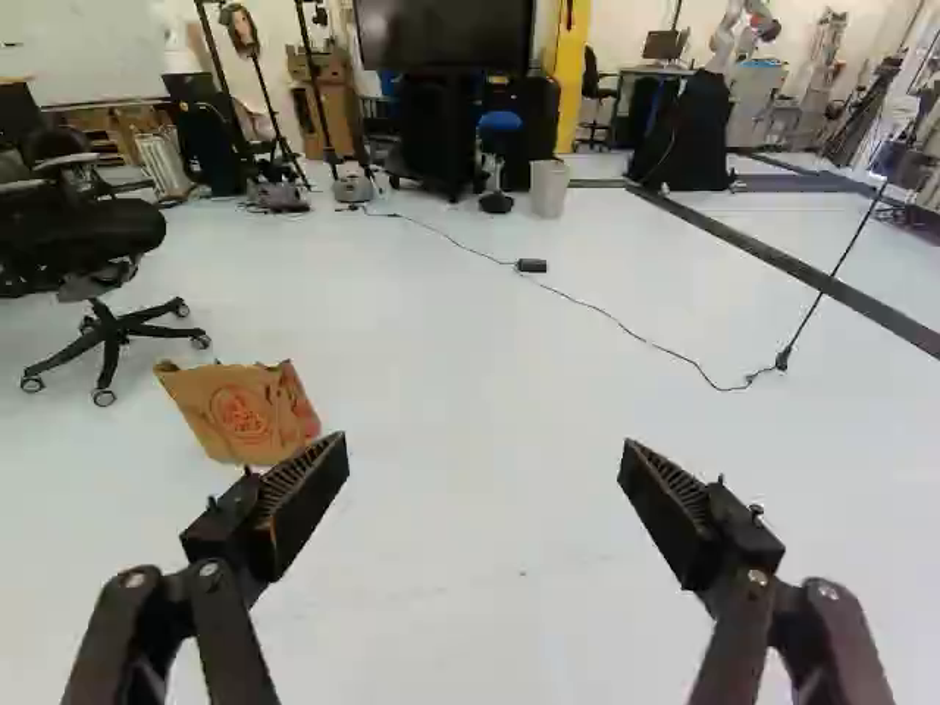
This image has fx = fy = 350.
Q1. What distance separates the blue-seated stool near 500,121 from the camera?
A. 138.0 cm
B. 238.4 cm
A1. B

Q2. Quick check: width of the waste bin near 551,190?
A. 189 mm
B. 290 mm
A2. B

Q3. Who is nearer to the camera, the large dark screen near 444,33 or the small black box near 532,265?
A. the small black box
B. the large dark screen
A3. A

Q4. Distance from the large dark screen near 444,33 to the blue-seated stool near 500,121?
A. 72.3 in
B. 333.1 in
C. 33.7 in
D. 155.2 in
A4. C

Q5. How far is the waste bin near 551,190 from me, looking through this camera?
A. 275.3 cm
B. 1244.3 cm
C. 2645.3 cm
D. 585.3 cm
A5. A

